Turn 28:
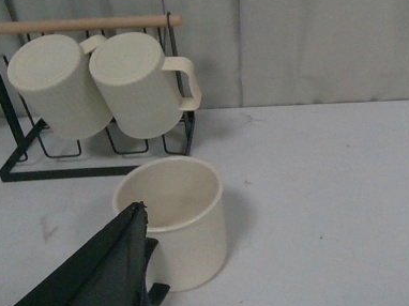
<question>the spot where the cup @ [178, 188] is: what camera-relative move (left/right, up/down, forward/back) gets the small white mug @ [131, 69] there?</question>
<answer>right by 0.047 metres, down by 0.120 metres and forward by 0.001 metres</answer>
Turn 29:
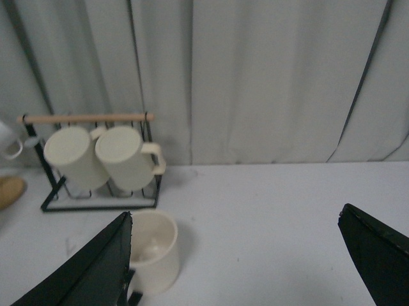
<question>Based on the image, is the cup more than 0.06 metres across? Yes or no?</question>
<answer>yes</answer>
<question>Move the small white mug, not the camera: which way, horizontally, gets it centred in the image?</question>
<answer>right</answer>
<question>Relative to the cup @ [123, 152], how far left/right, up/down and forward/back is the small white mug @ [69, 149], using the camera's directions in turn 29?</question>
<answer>left by 0.087 metres, up by 0.005 metres and forward by 0.001 metres</answer>
